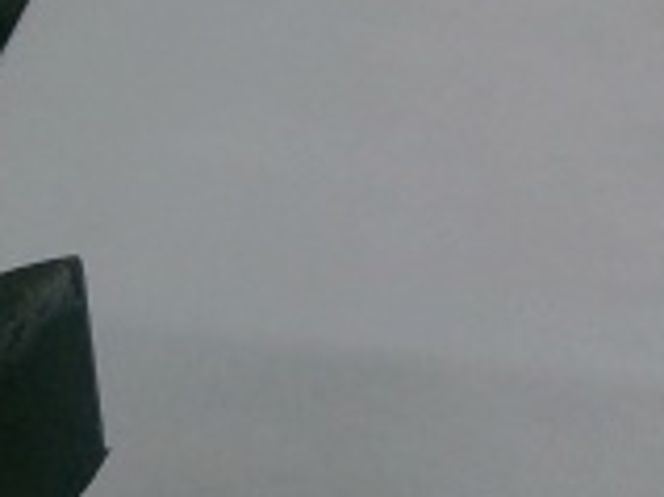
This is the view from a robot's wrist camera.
Q1. I want to know how far point (135,98) is from the camera. Answer in cm. Tell me briefly.
A1. 23.0 cm, roughly.

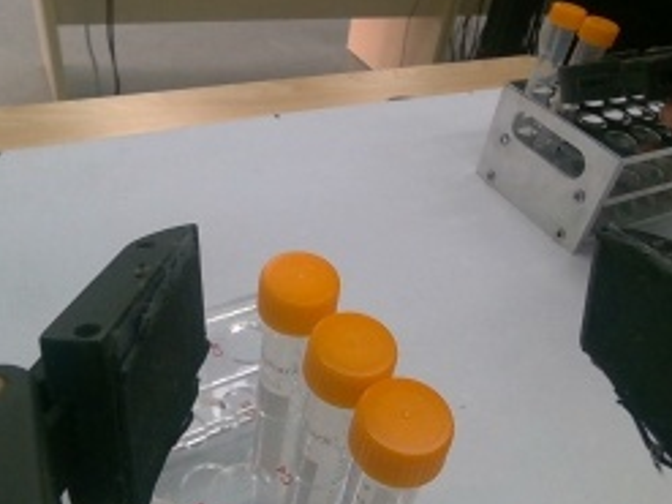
Q2. I want to know how far point (61,20) is from the camera. Answer in cm. Tell me briefly.
A2. 142.5 cm, roughly.

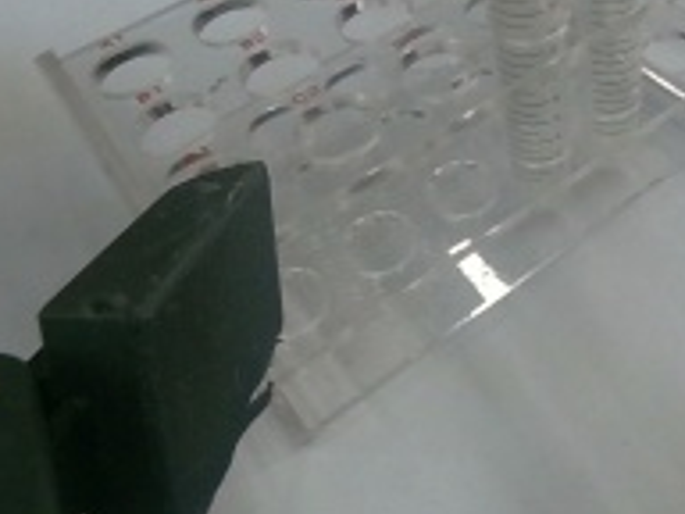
Q3. I want to know how far point (508,119) is from the camera. Answer in cm. Tell me briefly.
A3. 17.0 cm, roughly.

